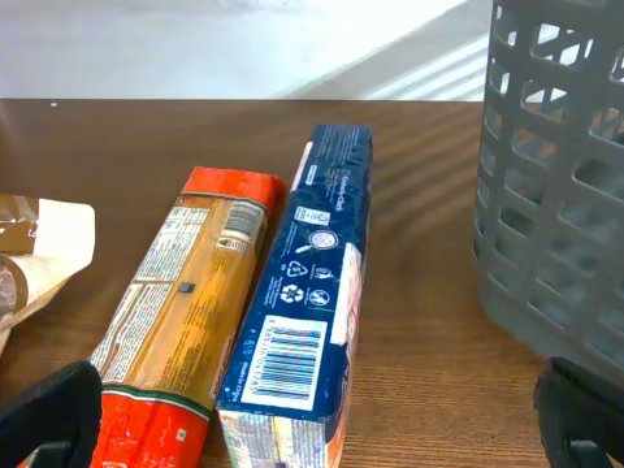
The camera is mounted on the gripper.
Give the 3D distance separating the blue box at <304, 299> and the orange-red pasta packet at <181, 312>. Measure in cm. 9.4
In this image, is the spot at <89, 141> over 80 centimetres away from the camera? (Y/N) N
Is the separation between the orange-red pasta packet at <181, 312> and the camera under 70 centimetres? (Y/N) Y
